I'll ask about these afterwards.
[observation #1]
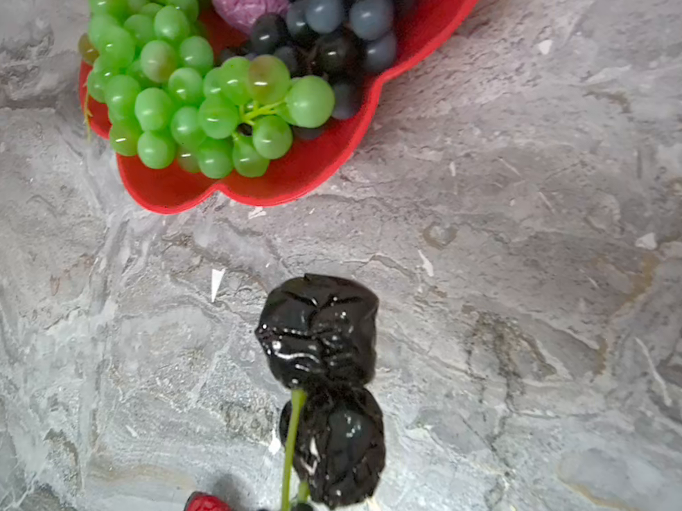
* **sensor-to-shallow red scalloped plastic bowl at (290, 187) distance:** 20 cm
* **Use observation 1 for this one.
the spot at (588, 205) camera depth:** 20 cm
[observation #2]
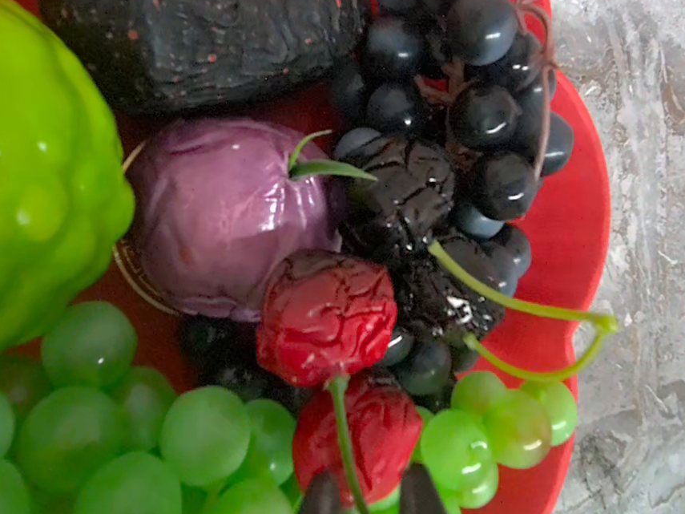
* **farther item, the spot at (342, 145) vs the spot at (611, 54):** the spot at (611, 54)
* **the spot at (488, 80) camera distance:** 14 cm
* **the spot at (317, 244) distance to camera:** 13 cm
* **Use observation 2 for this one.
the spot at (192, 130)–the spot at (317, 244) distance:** 4 cm
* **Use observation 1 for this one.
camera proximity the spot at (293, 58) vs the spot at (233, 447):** the spot at (293, 58)
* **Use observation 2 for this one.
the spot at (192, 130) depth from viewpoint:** 13 cm
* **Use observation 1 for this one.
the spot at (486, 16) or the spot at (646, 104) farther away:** the spot at (486, 16)
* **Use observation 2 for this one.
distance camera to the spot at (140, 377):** 13 cm
